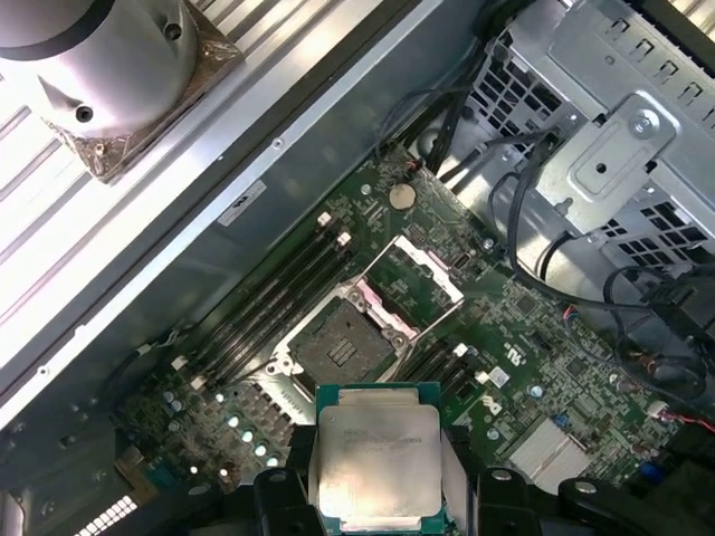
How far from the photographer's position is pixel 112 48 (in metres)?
0.292

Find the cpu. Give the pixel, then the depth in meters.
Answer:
(377, 462), 0.153 meters

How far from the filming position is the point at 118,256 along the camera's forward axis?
186mm

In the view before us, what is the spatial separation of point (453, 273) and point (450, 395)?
90mm

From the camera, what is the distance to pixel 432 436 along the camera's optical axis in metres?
0.154

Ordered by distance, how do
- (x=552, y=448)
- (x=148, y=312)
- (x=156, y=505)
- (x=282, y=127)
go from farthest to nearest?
(x=552, y=448) → (x=148, y=312) → (x=282, y=127) → (x=156, y=505)

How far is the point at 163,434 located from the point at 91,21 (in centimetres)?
28.4

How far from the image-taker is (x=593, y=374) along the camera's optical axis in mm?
325

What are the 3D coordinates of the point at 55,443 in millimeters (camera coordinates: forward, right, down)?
(236, -162, 92)

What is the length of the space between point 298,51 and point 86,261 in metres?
0.250

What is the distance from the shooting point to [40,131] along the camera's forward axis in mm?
374

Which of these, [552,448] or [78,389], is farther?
[552,448]

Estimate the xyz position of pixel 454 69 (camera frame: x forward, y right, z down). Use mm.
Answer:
(338, 76, -156)

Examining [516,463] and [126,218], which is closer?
[516,463]

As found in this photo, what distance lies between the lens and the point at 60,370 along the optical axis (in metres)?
0.186

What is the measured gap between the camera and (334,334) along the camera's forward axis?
0.328 metres

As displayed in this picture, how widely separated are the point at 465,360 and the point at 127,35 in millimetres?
320

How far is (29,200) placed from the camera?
14.52 inches
